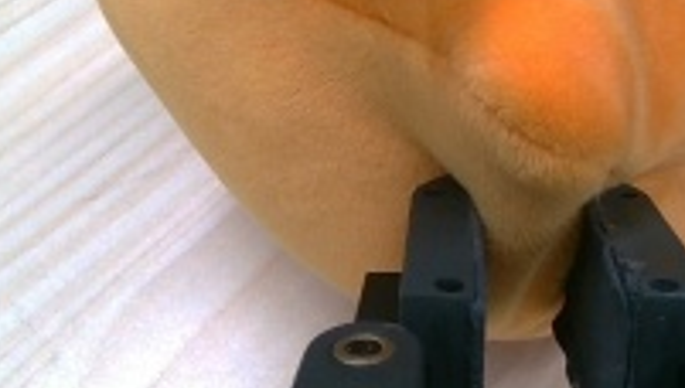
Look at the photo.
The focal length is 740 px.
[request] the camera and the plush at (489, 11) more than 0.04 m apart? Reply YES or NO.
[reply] YES.
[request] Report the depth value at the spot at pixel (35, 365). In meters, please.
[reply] Around 0.161 m.
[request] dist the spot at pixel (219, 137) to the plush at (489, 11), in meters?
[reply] Around 0.054 m.
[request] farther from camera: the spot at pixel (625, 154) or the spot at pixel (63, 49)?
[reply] The spot at pixel (63, 49).
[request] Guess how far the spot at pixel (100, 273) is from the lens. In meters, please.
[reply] Around 0.172 m.
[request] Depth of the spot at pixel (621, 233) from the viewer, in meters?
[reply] Around 0.082 m.
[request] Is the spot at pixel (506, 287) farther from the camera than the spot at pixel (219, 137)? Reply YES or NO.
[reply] NO.
